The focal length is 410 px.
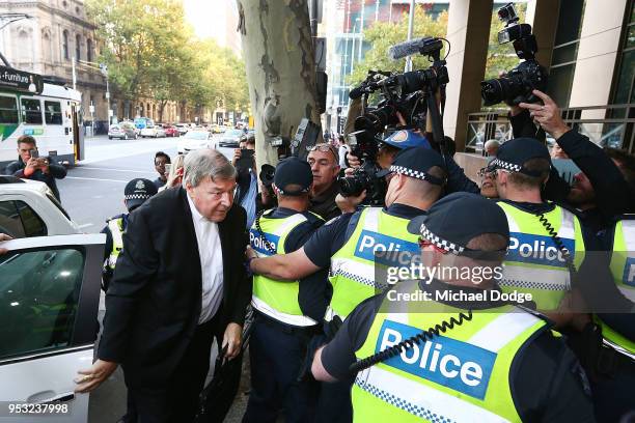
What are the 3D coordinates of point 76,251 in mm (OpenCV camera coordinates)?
(-1449, 240, 2455)

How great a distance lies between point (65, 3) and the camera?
1522 inches

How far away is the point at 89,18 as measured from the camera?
4178 cm

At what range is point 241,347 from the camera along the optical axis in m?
2.33

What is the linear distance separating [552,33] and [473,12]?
1.97 m

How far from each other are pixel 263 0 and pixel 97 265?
2.67 metres

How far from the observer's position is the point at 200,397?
1938mm

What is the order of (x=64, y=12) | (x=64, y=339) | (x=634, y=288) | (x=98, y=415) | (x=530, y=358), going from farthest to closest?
(x=64, y=12), (x=98, y=415), (x=64, y=339), (x=634, y=288), (x=530, y=358)

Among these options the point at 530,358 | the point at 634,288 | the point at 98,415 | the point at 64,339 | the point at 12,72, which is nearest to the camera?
the point at 530,358

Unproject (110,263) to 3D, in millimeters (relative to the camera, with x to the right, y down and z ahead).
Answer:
(-1564, 396, 3088)

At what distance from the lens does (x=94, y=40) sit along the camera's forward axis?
142 ft

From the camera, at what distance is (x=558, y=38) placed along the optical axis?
368 inches

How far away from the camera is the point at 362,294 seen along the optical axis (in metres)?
1.91

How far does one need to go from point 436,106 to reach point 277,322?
5.55ft

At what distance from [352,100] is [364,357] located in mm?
2803

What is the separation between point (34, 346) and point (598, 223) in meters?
3.07

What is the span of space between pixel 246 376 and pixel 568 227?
2.82 m

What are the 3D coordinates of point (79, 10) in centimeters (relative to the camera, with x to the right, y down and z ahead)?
(-2368, -1997, 4066)

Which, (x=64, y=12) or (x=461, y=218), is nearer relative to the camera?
(x=461, y=218)

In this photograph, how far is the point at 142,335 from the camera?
202 cm

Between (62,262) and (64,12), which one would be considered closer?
(62,262)

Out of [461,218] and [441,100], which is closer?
[461,218]

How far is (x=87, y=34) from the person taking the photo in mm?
42094
